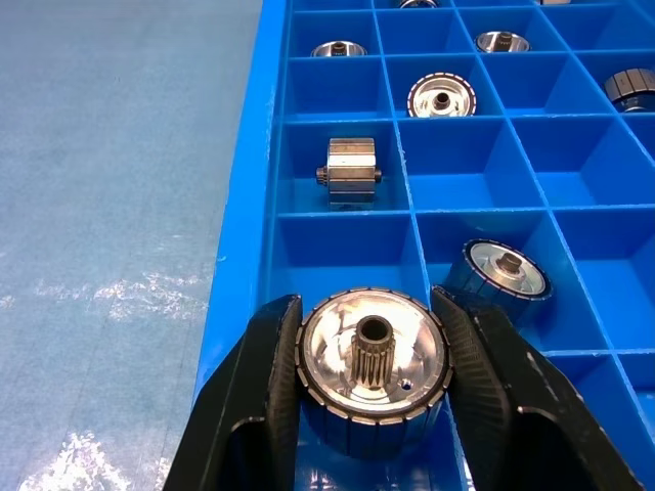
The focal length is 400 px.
Looking at this image, is the metal roller located at <492, 270> placed to the right or the left of the silver flanged roller located at <374, 362>?
Options: left | right
right
Moving the silver flanged roller located at <374, 362> so it sits at the metal roller located at <492, 270>: farther from the camera, or closer to the camera?
Options: farther | closer
farther
In the robot's view, is the silver flanged roller located at <374, 362> wider than 0.02 m?
Options: No | Yes
Yes
